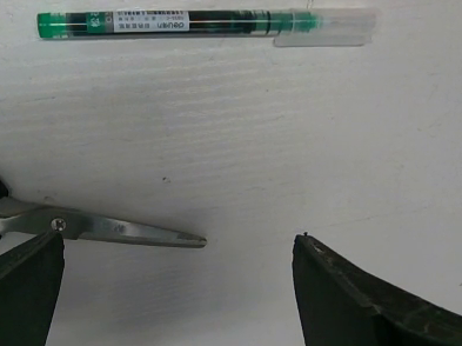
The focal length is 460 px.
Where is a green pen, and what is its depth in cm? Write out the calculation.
Position in the image: (327, 26)
Endpoints: (39, 29), (373, 27)
Size in the image = √((373 - 39)² + (29 - 27)²) = 334 px
True size ≈ 14.2 cm
Depth = focal length × true size / size in the image = 460 × 14.2 / 334 = 19.6 cm
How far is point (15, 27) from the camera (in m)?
0.18
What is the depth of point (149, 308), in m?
0.24
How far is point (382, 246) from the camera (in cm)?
25.4
